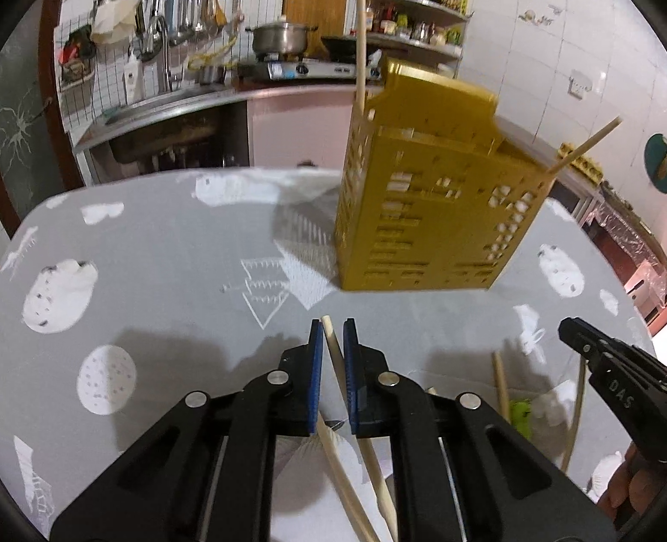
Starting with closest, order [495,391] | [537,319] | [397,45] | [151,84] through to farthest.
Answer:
[495,391] → [537,319] → [151,84] → [397,45]

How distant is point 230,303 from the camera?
18.7cm

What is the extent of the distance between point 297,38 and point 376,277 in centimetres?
115.4

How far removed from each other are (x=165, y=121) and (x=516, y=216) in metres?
0.965

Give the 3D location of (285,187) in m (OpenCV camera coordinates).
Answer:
(-0.054, -0.094, 0.288)

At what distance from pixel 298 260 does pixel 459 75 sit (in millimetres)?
1945

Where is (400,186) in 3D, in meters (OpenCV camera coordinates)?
(0.039, -0.049, 0.143)

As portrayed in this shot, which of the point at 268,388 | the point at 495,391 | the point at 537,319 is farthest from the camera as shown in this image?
the point at 537,319

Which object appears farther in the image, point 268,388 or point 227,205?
point 227,205

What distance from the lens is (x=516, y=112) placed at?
1.148 m

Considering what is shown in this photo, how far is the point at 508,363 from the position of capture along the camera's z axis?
176 mm

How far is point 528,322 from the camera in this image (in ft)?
0.670

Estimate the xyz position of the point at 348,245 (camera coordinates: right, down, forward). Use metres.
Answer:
(0.011, -0.018, 0.188)

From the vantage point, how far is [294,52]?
0.834 m

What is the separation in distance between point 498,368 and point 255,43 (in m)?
1.302

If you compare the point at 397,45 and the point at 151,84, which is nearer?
the point at 151,84

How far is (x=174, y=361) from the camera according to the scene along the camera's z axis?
0.491 ft

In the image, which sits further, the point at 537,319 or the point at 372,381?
the point at 537,319

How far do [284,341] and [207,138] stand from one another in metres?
0.944

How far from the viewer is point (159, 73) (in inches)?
30.48

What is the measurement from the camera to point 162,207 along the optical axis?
248mm

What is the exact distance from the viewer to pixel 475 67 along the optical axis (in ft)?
3.859

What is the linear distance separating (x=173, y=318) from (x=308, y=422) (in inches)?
6.16
